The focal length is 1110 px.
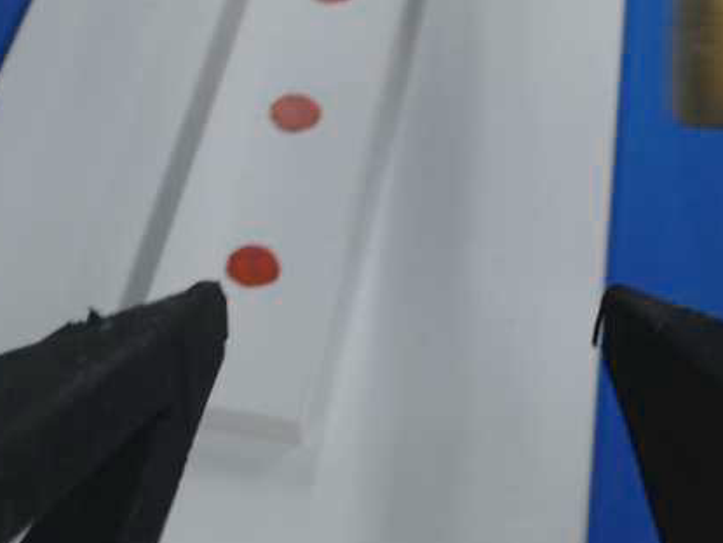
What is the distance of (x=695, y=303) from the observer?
360 mm

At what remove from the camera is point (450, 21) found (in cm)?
42.0

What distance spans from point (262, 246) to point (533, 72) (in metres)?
0.13

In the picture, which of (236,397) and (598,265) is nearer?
(236,397)

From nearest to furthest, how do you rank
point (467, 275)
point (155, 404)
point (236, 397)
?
point (155, 404) → point (236, 397) → point (467, 275)

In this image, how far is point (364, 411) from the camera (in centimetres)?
33.8

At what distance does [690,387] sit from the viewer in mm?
124

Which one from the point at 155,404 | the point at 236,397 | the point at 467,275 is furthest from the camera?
the point at 467,275

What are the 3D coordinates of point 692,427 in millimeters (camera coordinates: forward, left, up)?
(124, -37, -18)

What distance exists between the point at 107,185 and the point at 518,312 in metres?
0.14

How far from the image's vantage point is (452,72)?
407 millimetres

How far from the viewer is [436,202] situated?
0.38m

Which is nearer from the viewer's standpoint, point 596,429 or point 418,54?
point 596,429

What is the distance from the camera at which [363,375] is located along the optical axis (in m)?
0.34

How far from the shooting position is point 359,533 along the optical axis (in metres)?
0.32

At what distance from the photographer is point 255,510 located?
1.055 feet

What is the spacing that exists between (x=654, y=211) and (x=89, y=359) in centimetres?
28.8

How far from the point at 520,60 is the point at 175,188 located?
13.6 cm

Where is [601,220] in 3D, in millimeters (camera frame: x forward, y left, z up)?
(374, -82, 17)

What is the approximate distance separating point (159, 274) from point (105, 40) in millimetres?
116

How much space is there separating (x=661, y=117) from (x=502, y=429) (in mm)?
140

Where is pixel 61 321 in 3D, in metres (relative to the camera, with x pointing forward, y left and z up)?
(0.353, 0.094, -0.016)

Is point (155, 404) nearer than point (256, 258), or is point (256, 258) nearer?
point (155, 404)
